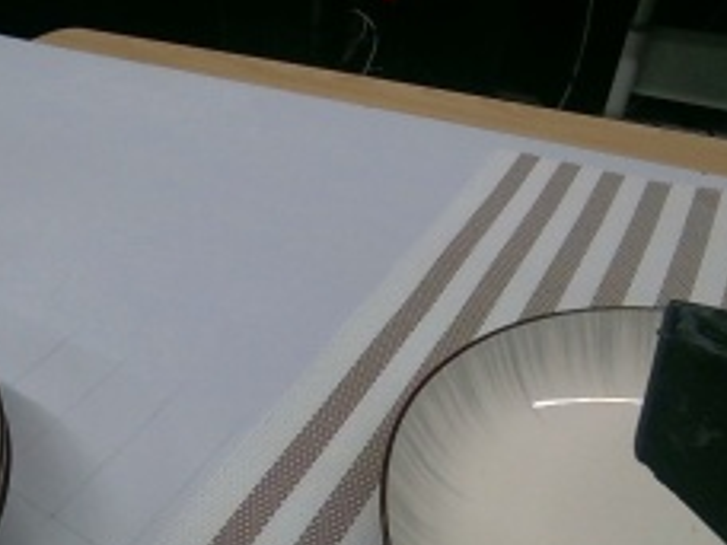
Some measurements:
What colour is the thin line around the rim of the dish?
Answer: The line around the rim is dark brown.
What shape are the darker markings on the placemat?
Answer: They are long, straight stripes.
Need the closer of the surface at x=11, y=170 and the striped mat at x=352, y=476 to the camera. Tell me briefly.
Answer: the striped mat at x=352, y=476
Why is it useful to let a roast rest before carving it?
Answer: Resting helps the meat keep more of its juices when it is cut.
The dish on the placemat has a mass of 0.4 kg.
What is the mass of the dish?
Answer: 0.4 kg
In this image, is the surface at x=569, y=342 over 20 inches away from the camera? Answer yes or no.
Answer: No
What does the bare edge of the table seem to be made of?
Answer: Wood or wood-look board
